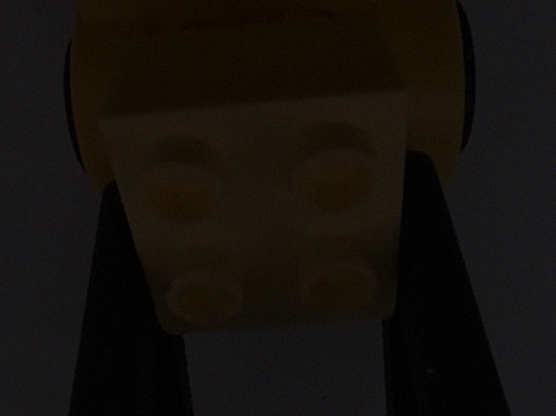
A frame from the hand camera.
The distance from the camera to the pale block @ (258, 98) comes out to 0.07 m.
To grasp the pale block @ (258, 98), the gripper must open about 0.03 m.
